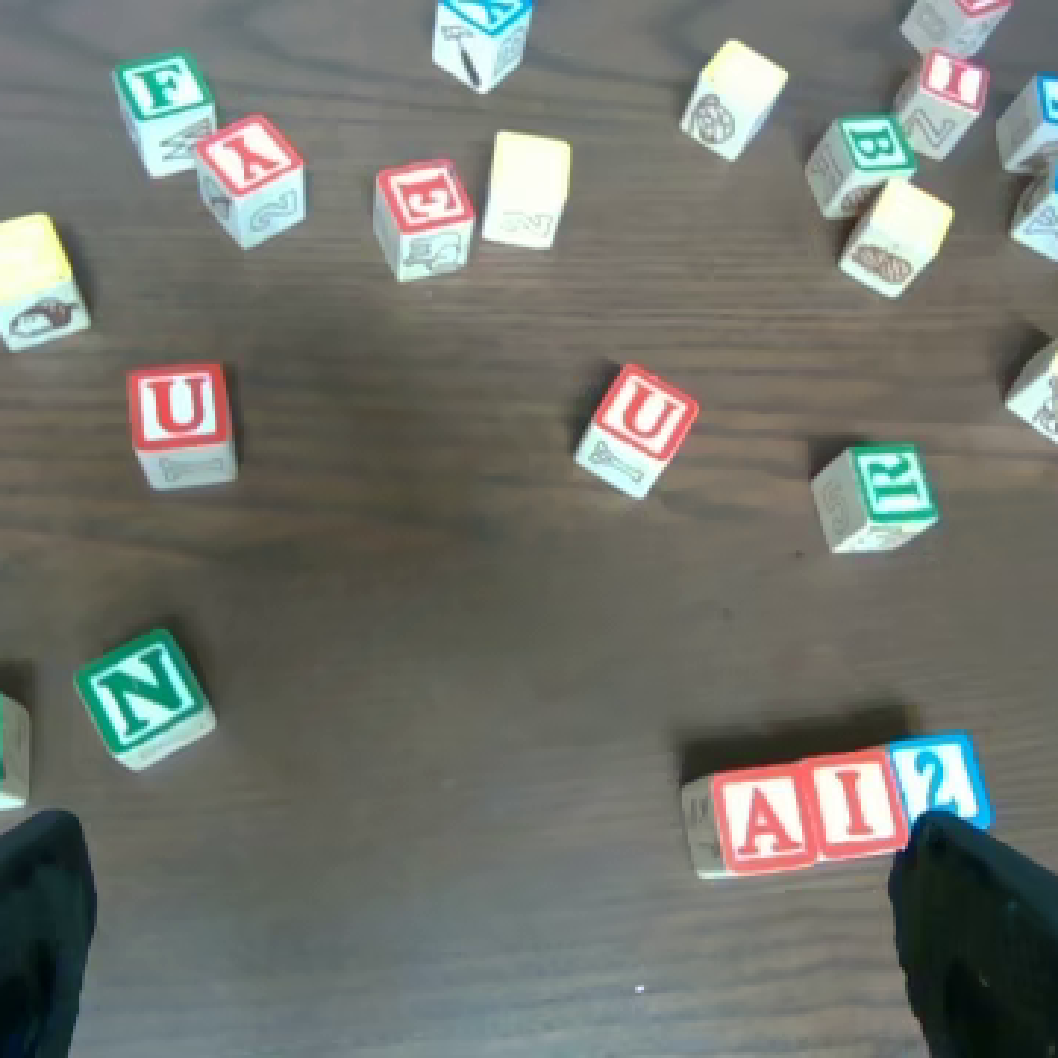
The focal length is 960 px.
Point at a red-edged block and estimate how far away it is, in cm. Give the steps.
Position in the image: (174, 398)
Edge pixels: (129, 412), (226, 404)
Size in the image = sqrt((226 - 129)**2 + (412 - 404)**2) = 97 px
Real size ~ 3.1 cm
Distance from the camera = focal length * real size / size in the image = 960 * 3.1 / 97 = 30.7 cm
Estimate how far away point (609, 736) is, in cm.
32.3
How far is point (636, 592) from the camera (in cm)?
34.3
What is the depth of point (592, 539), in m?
0.348
